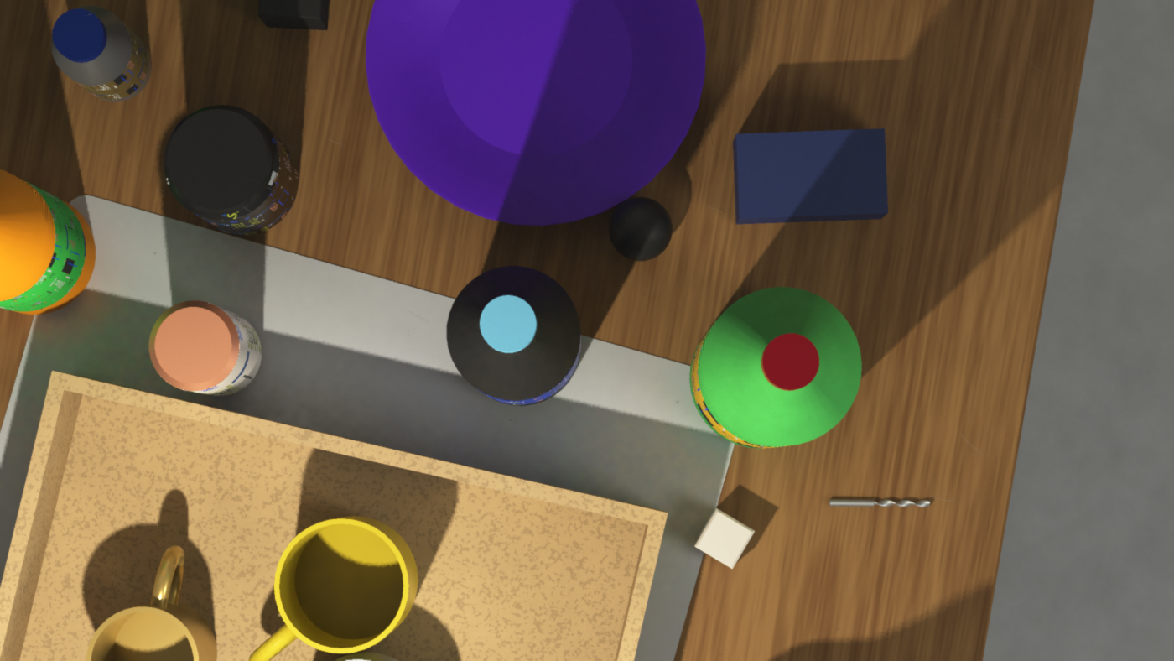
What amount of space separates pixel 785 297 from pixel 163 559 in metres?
0.427

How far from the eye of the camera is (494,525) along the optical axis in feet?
6.513

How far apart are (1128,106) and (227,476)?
4.046 feet

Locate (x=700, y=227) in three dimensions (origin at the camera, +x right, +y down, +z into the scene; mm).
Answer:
(71, -64, 1997)

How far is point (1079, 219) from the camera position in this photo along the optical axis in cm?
293.6

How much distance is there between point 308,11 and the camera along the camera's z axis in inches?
76.75

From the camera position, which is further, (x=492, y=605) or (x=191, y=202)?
(x=492, y=605)

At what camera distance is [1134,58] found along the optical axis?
115.84 inches

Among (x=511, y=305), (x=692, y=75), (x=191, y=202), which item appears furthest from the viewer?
(x=692, y=75)

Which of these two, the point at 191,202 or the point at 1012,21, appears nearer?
the point at 191,202

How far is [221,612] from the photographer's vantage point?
198.3cm

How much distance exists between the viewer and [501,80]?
199.7 centimetres

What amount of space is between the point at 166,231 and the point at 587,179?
26.6cm

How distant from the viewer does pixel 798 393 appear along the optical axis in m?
1.709

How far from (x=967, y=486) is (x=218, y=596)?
0.472 meters

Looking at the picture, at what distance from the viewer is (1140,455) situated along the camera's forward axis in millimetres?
2927

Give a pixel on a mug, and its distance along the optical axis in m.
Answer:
[157, 624], 1.979 m

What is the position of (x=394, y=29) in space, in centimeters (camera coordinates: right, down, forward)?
(-12.0, -18.7, 198.5)
